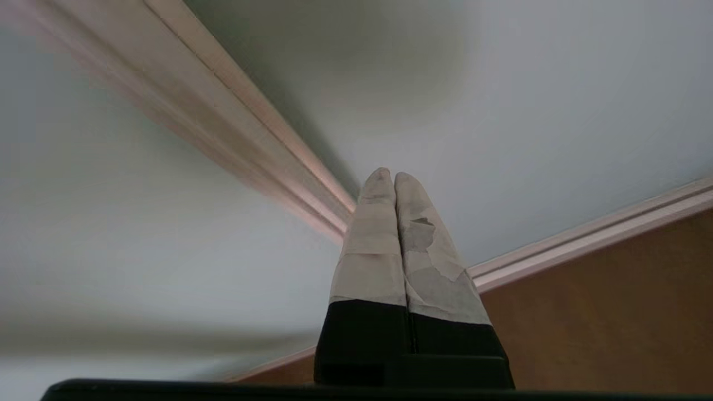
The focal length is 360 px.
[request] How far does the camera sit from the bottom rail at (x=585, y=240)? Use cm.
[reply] Approximately 79.2 cm
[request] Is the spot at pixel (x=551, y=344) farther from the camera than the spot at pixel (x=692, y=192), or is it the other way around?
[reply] The spot at pixel (x=551, y=344)
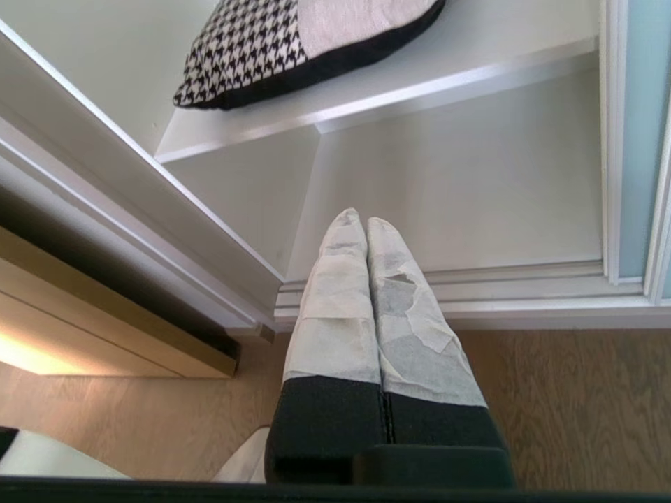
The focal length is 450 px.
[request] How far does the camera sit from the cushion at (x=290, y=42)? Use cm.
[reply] Approximately 56.9 cm
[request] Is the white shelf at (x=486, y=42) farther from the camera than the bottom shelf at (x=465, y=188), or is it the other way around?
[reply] The bottom shelf
